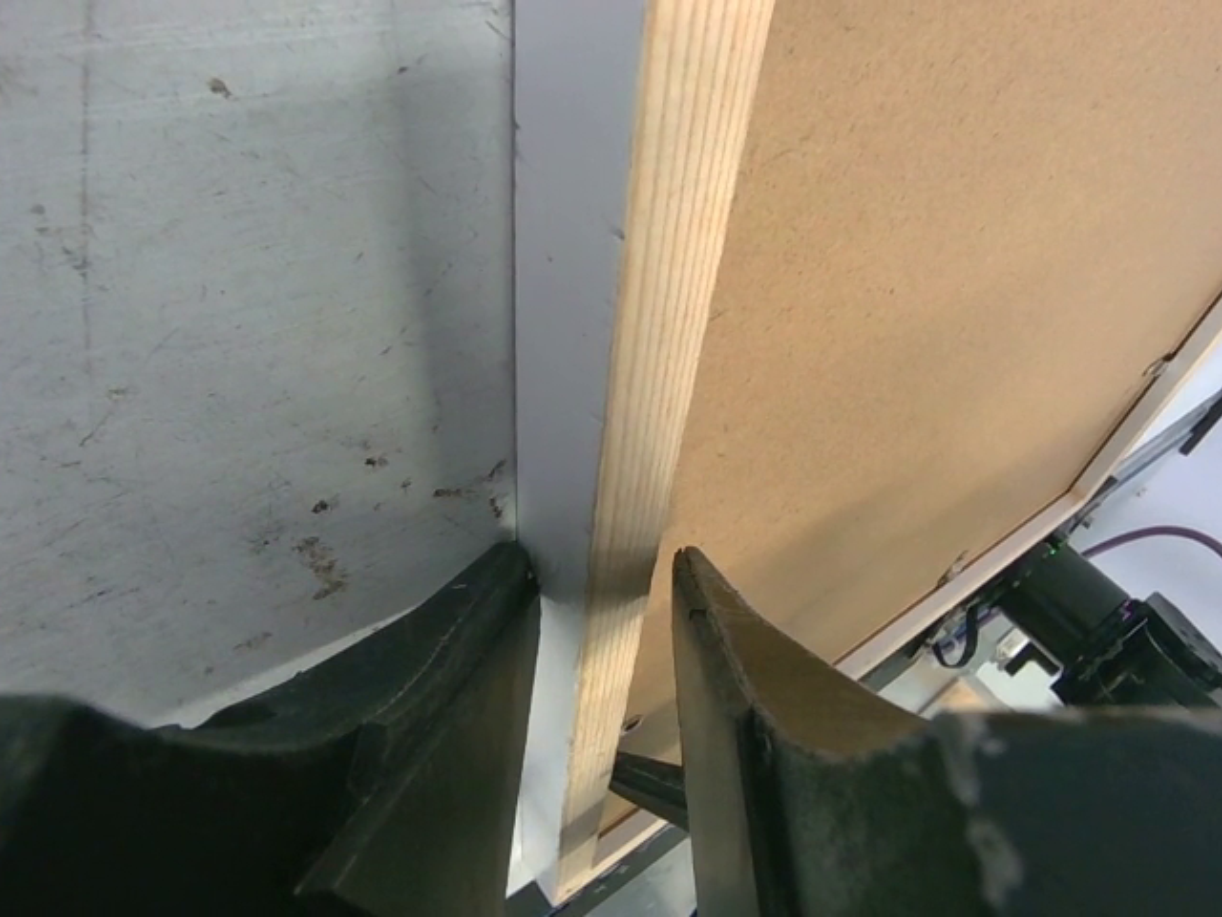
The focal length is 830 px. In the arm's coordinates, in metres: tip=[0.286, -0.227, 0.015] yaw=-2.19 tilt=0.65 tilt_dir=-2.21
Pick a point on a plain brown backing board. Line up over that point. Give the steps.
Plain brown backing board: pixel (1030, 163)
Where the gripper would land: (595, 562)
Offset right in the image ≈ 0.109 m
Offset up in the image ≈ 0.038 m
Image right, in the arm's axes = (cos(yaw), sin(yaw)) = (cos(-2.19), sin(-2.19)) = (-0.580, -0.814)
Image up, in the arm's axes = (-sin(yaw), cos(yaw)) = (0.814, -0.580)
Move = offset right · image right + offset up · image up = 0.109 · (-0.580, -0.814) + 0.038 · (0.814, -0.580) = (-0.032, -0.111) m
New position = tip + move = (0.286, -0.227) + (-0.032, -0.111) = (0.254, -0.338) m
Length of the move = √((-0.032)² + (-0.111)²) = 0.116 m
Lined up before the move (within 0.02 m)? 0.116 ≥ 0.02, so no
